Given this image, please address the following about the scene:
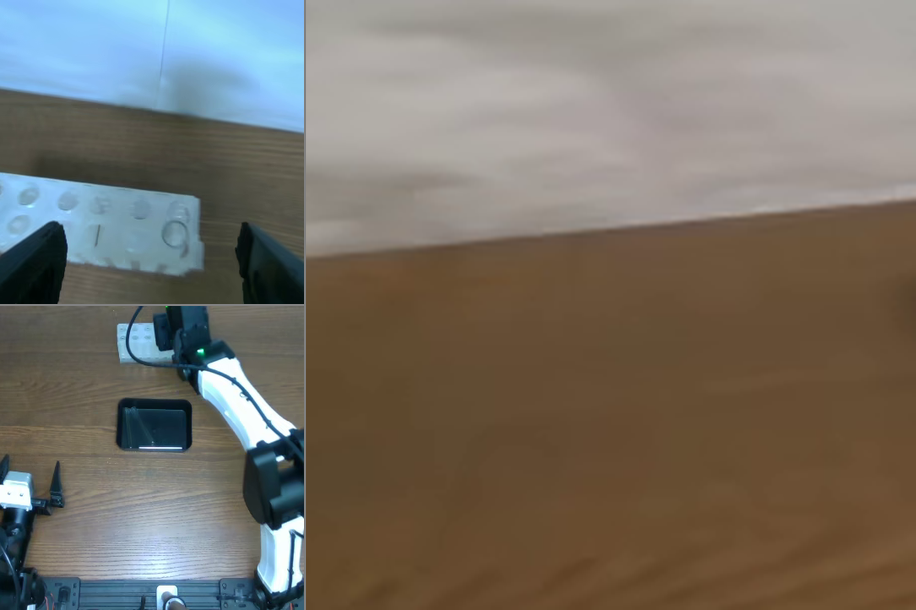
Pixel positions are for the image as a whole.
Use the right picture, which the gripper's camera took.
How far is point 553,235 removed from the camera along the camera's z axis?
63.3cm

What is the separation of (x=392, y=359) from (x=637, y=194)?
163 millimetres

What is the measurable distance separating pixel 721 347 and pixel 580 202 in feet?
0.478

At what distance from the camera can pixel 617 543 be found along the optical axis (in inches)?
16.27

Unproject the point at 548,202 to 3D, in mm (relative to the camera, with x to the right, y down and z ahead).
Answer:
(-29, -49, 636)

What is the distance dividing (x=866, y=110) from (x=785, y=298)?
12.2cm

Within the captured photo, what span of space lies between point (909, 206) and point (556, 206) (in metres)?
0.171

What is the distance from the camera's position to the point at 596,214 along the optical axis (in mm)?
640

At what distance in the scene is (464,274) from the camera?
60.2cm

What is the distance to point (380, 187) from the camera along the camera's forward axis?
0.623m

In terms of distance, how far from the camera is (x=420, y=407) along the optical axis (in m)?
0.499

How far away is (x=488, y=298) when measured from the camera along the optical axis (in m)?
0.579

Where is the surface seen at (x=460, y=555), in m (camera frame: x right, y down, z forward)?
(-0.048, 0.080, 0.413)

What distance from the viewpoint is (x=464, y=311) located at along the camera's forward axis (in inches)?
22.36

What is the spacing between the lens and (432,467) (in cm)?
46.1

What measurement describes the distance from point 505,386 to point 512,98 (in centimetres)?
16.4

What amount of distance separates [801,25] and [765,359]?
7.01 inches

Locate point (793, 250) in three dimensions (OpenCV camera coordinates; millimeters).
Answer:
(85, -24, 598)
